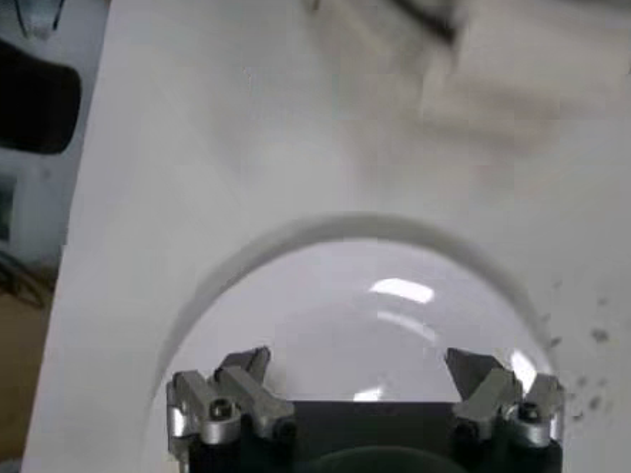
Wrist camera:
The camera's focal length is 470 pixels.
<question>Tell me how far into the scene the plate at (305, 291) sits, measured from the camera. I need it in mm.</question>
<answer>roughly 362 millimetres</answer>
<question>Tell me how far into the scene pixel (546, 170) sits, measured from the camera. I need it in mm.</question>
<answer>roughly 394 millimetres</answer>
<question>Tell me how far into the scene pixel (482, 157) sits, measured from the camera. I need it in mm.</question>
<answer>roughly 394 millimetres</answer>
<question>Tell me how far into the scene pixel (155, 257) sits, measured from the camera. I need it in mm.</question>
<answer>roughly 376 millimetres</answer>
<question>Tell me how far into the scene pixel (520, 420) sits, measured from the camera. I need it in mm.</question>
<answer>roughly 146 millimetres</answer>
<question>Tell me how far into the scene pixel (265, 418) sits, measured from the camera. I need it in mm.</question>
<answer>roughly 144 millimetres</answer>
